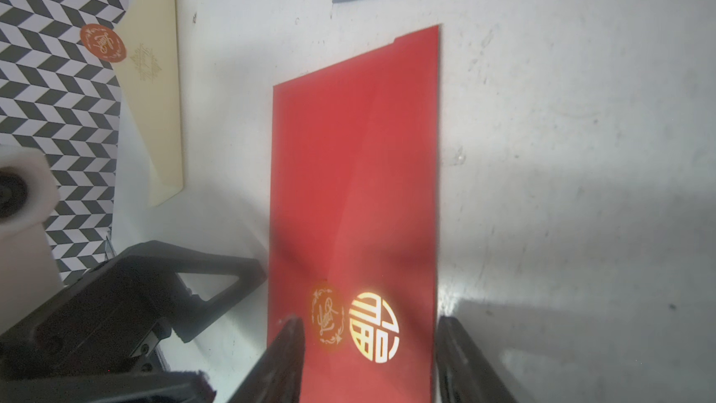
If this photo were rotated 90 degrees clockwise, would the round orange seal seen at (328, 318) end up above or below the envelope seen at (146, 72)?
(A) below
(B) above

A

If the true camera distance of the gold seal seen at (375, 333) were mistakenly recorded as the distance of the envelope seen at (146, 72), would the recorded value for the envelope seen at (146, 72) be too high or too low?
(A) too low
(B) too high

A

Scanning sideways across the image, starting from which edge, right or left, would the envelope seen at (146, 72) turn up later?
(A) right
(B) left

A

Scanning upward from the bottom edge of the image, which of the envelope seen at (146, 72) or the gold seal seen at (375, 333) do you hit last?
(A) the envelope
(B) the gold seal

A

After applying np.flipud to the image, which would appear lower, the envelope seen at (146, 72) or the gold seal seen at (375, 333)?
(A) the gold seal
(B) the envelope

B

